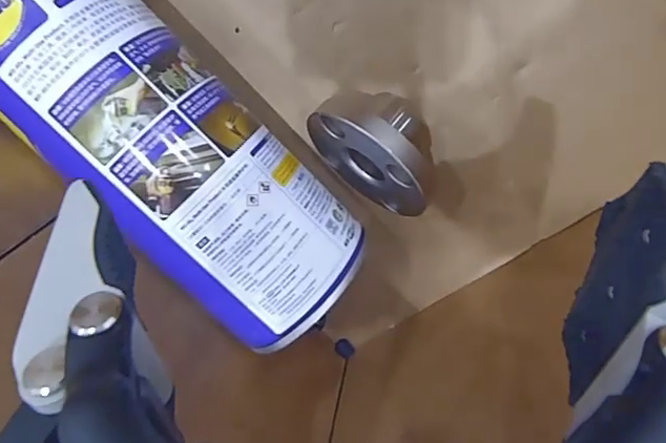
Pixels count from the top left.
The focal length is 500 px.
Find the depth of the flange. Reply in plain English.
Answer:
Roughly 17.8 centimetres from the viewpoint.
How wide is the flange from the gripper's point of view? Reply in plain English.
Answer:
My estimate is 5.0 centimetres.
Say how far the can at pixel (x=131, y=118) is from the flange at pixel (x=372, y=157). Reply in plain English.
Answer:
Around 7.9 centimetres, point to point.
Guess how far the can is from the lens. Reply in plain English.
Answer:
Around 15.6 centimetres.
